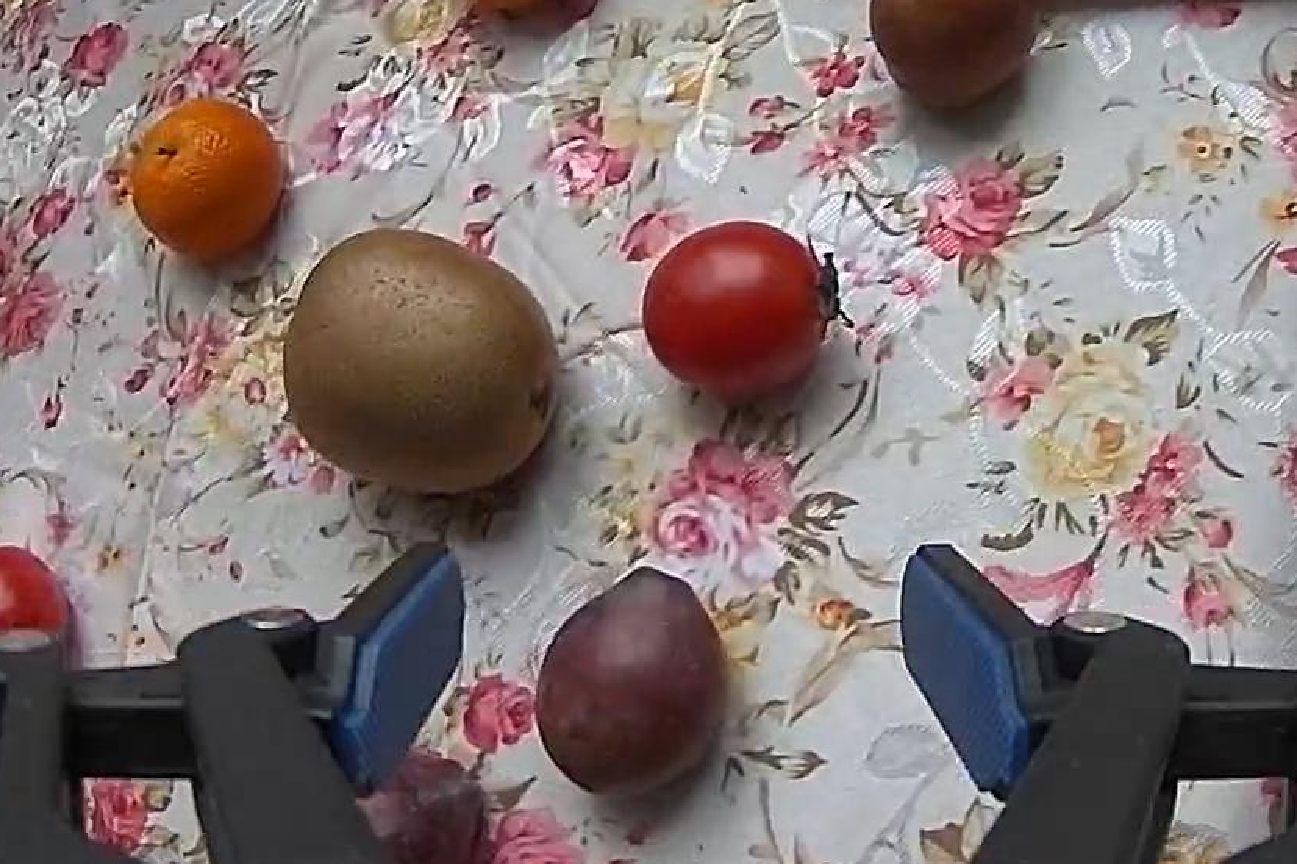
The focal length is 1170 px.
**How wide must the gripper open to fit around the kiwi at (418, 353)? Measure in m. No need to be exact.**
About 0.05m.

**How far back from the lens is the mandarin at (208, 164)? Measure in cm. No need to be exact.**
About 27cm.

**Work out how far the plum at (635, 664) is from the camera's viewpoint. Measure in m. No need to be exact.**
About 0.19m.

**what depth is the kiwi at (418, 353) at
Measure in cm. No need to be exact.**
About 22cm.

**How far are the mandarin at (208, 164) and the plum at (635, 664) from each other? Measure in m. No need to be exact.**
About 0.16m.

